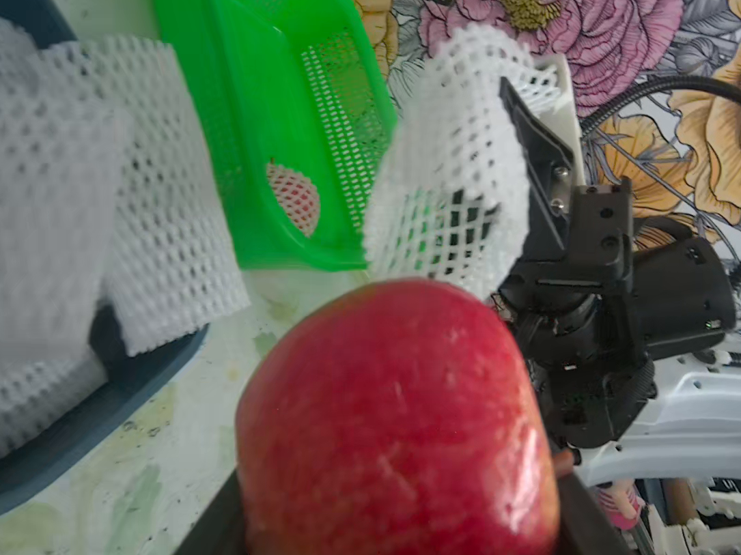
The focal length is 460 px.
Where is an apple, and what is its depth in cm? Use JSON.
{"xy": [399, 483], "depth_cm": 6.3}
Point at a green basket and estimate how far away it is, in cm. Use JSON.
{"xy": [262, 28], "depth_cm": 55.0}
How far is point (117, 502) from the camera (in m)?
0.237
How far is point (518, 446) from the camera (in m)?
0.069
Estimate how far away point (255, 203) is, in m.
0.286
